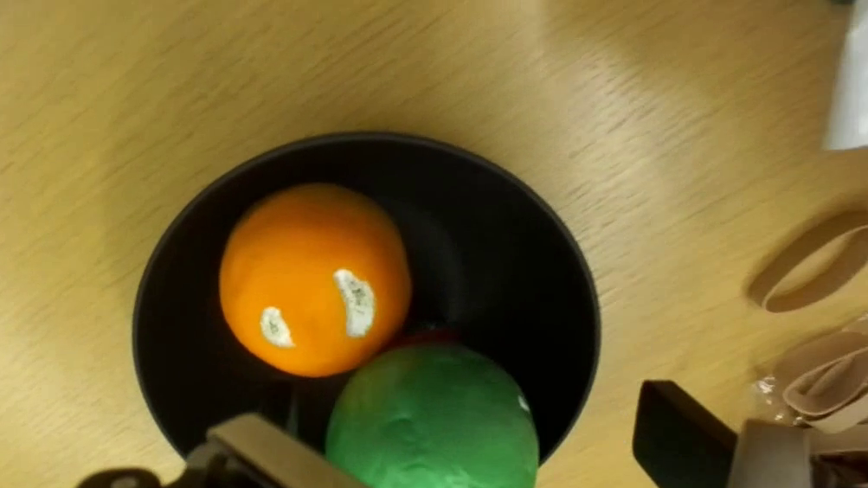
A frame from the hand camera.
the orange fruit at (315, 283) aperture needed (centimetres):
7
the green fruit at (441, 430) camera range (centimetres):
20
